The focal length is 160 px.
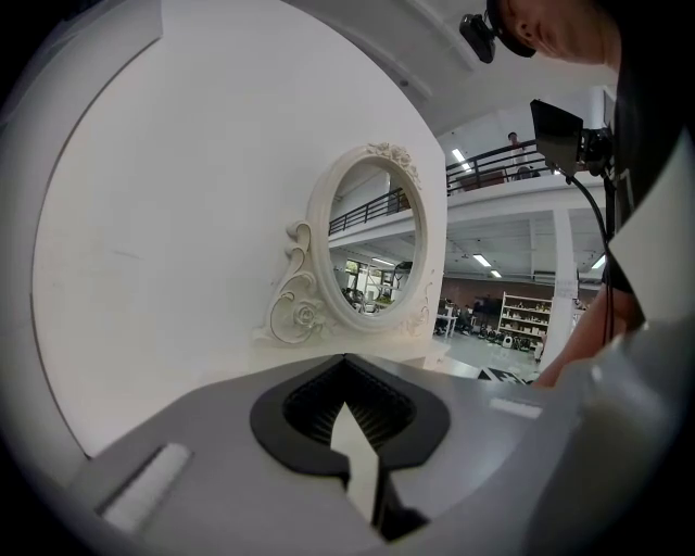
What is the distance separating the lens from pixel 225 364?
34.2 cm

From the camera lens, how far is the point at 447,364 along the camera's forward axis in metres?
0.618

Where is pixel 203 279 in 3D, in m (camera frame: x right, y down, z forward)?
(-0.329, 0.010, 0.317)

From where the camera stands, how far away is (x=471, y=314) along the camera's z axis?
489.3cm

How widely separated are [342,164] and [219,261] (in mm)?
428

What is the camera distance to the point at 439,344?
2.095 ft

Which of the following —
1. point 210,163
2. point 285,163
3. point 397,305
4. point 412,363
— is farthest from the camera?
point 397,305

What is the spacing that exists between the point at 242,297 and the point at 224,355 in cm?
16.5

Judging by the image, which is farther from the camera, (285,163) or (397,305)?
(397,305)

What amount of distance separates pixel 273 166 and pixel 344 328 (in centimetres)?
50.4

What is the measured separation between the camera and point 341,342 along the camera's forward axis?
476mm

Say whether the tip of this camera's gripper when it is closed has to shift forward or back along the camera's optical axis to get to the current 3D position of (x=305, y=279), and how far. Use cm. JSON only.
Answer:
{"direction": "forward", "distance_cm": 29.3}

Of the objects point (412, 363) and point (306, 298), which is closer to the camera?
point (306, 298)

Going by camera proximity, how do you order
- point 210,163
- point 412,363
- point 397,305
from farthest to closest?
1. point 397,305
2. point 412,363
3. point 210,163

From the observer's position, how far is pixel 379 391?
7.3cm

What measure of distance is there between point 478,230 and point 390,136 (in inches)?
130.83

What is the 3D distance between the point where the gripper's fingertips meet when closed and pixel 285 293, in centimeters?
31.2

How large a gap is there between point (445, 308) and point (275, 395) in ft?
19.755

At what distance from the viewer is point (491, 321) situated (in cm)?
443.4

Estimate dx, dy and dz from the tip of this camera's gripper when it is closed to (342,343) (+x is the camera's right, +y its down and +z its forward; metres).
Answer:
(-0.012, 0.155, 0.368)

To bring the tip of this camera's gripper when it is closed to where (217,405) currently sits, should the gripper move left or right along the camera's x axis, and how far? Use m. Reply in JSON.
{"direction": "left", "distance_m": 0.059}

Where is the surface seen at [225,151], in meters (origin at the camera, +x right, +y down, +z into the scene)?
(-0.305, -0.319, 0.307)

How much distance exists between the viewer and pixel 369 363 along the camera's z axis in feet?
0.312

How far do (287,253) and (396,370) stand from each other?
15.37 inches

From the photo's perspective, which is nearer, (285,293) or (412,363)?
(285,293)

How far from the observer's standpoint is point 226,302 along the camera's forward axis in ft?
1.138

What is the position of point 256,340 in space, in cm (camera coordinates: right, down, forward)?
(-20.8, 15.6, 35.1)
